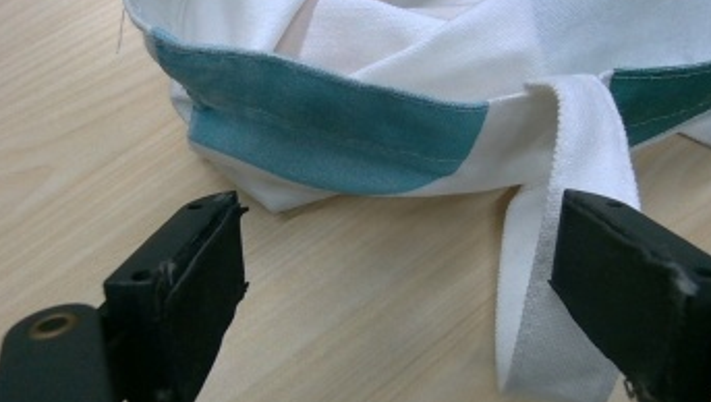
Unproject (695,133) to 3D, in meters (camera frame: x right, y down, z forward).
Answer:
(0.150, -0.030, 0.192)

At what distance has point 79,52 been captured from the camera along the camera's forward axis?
0.232 m

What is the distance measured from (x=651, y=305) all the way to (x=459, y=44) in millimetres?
102

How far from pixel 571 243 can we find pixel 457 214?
0.100 meters

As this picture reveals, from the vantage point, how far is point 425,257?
0.580 ft

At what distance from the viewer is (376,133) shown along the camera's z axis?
0.133 m

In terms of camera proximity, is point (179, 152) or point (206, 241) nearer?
point (206, 241)

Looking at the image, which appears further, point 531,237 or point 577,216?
point 531,237

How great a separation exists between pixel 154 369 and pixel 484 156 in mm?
107

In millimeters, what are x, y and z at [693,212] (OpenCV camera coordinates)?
(139, 5, 180)

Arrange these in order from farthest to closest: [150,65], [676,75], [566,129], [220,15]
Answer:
1. [150,65]
2. [220,15]
3. [676,75]
4. [566,129]

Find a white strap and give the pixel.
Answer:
(537, 260)

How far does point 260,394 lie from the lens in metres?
0.160

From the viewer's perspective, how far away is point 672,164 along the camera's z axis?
190mm

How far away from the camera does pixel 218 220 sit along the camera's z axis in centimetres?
9.2

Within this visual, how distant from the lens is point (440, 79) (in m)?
0.145

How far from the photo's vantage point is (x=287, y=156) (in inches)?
5.99
